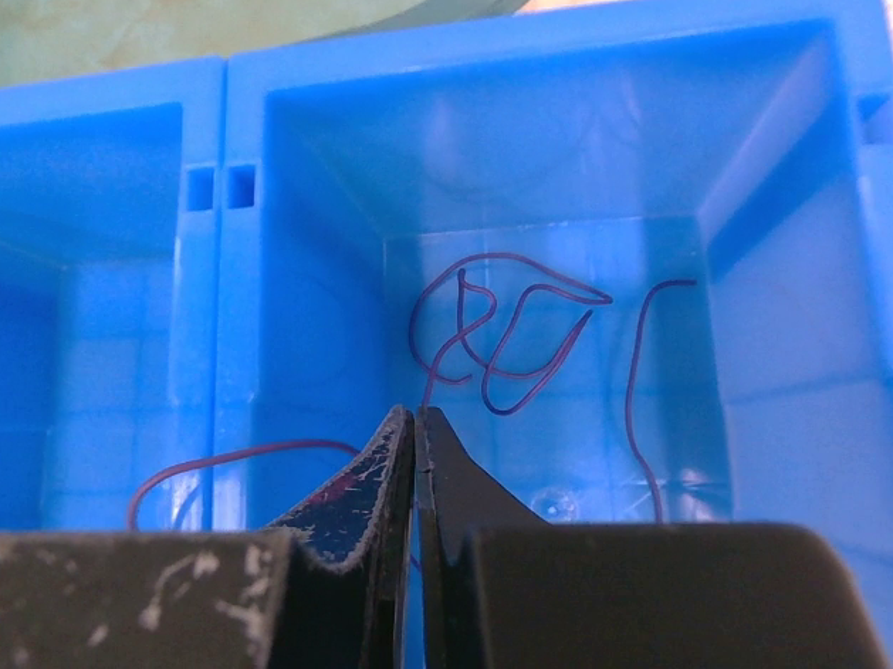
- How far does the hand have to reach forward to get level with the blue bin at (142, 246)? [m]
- about 0.119 m
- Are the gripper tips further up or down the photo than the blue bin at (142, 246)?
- down
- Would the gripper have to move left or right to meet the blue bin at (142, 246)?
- left
